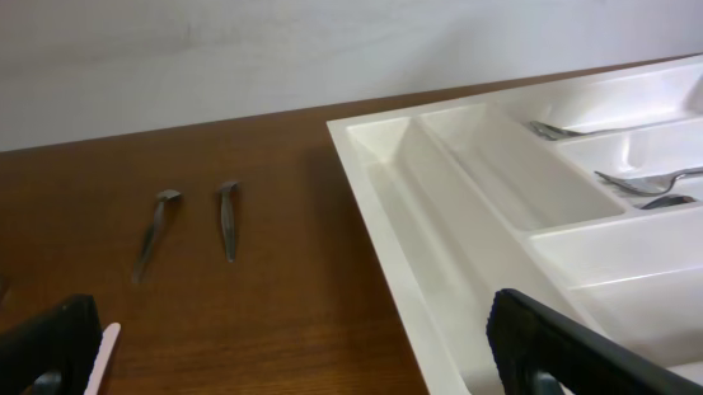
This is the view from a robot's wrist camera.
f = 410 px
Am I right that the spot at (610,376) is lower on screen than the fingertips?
Yes.
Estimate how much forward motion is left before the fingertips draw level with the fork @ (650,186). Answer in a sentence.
The axial distance from the jaws to the fork @ (650,186) is 24.4 cm.
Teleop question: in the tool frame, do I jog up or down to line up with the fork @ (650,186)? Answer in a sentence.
To aim directly at the fork @ (650,186), the end effector must shift, in its own frame, down.
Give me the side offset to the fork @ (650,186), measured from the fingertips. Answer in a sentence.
Seen from the wrist camera, the fork @ (650,186) is offset from the fingertips by 30.9 cm right.
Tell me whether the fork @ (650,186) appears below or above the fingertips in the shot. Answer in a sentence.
In the shot, the fork @ (650,186) is above the fingertips.
